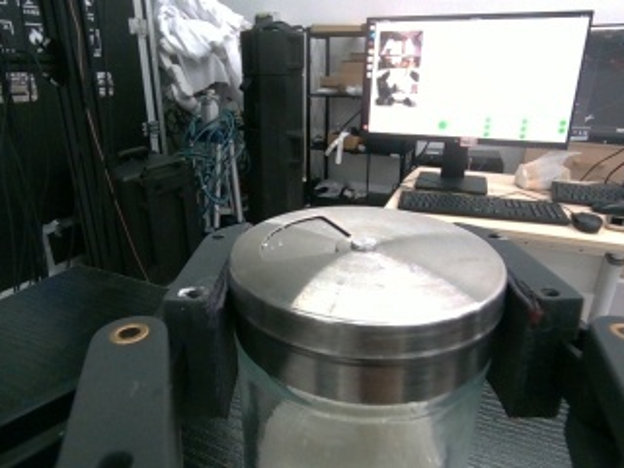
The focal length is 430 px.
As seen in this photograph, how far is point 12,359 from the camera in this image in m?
0.203

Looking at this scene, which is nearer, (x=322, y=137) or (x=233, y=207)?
(x=233, y=207)

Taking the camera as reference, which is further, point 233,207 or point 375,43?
point 233,207

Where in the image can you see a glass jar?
(357, 422)

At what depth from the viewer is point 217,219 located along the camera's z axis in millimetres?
2302

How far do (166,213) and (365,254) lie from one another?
1960mm

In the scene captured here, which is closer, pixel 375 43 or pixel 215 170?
pixel 375 43

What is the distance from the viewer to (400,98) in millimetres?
1311

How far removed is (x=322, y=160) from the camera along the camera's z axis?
3311 millimetres

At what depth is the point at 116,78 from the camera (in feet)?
6.623

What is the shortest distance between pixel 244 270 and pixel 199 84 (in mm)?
2674

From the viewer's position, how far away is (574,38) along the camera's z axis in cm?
110.4

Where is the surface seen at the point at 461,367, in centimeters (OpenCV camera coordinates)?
(2.5, 2.2, 7.0)

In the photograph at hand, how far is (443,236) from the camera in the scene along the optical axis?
3.60 inches

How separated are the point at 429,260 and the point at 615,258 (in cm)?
153.8

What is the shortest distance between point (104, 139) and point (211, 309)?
1.303 metres

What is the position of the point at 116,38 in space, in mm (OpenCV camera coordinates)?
(-933, -934, 2002)

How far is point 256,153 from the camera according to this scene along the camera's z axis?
92.22 inches
